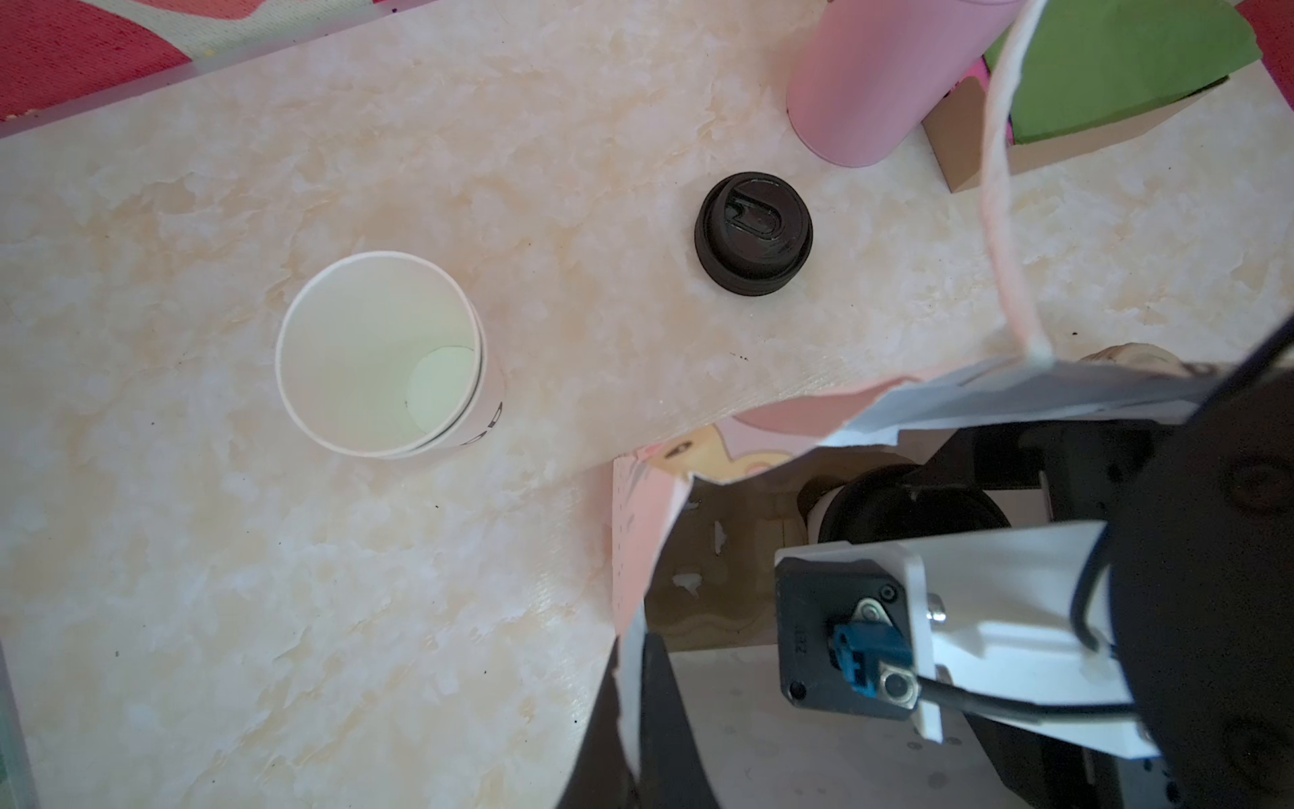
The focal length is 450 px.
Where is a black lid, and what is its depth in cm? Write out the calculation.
Position in the image: (752, 220)
Edge pixels: (734, 292), (773, 176)
Size in the image = sqrt((773 - 734)^2 + (292 - 176)^2) = 122 px
Actual size ≈ 8.7 cm
Depth = focal length * actual size / size in the image = 450 * 8.7 / 122 = 32.1 cm
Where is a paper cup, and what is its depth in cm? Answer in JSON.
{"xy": [388, 375], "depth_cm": 27.8}
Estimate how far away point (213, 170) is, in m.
0.338
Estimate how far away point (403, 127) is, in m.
0.355
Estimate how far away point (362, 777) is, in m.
0.287
